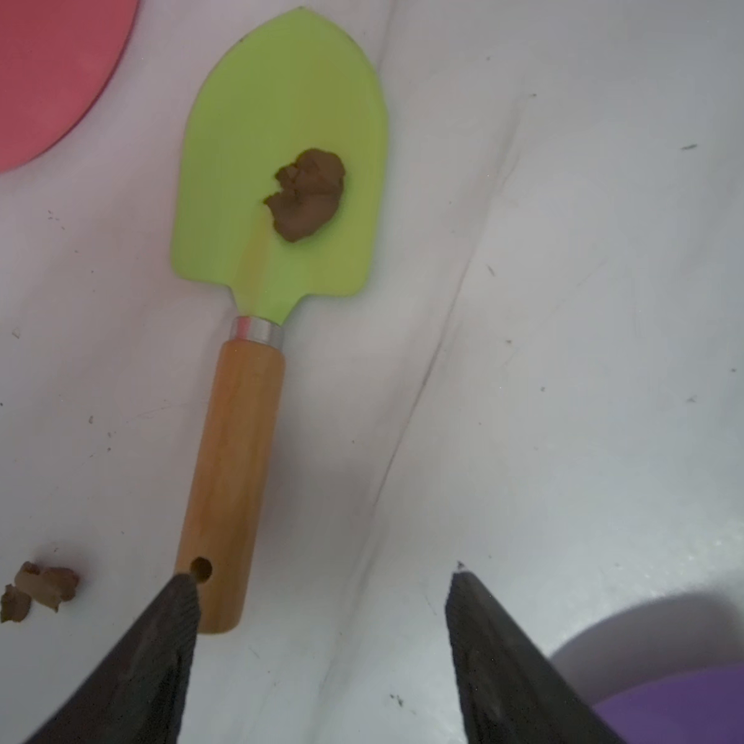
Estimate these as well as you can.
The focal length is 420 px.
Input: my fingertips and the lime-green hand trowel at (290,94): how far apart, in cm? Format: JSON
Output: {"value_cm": 14.6}
